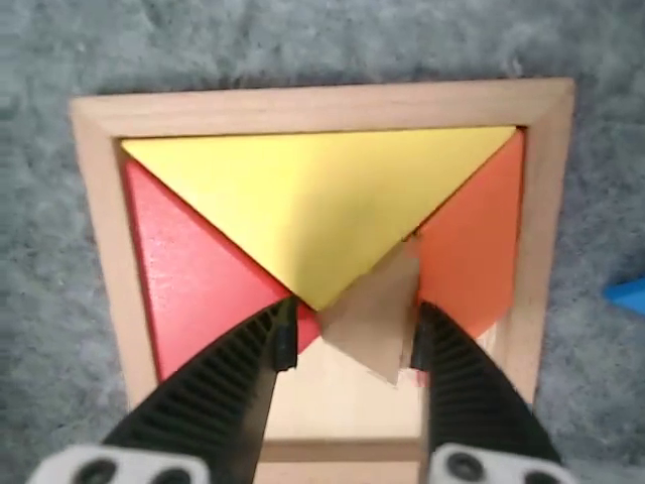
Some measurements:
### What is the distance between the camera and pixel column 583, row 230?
~12.8 centimetres

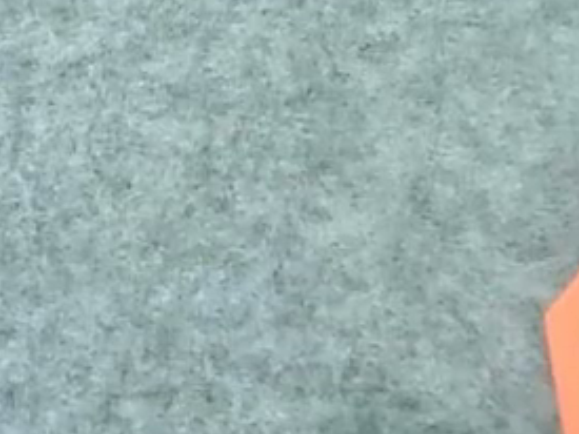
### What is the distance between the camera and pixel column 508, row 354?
~17.9 centimetres

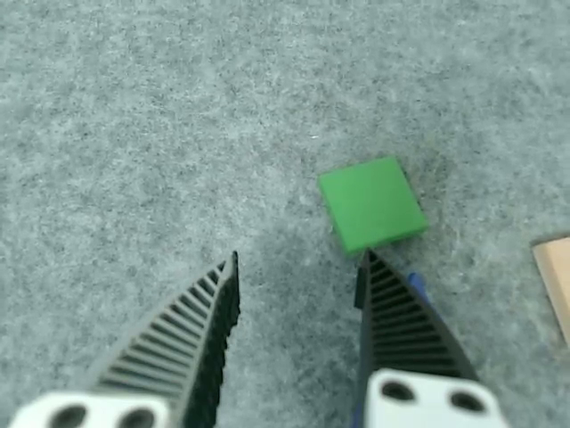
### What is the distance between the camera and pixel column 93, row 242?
~17.2 centimetres

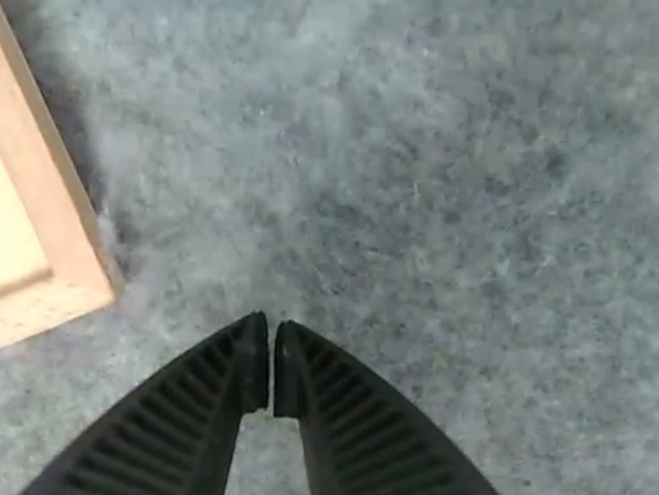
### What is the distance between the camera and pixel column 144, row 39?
~12.5 centimetres

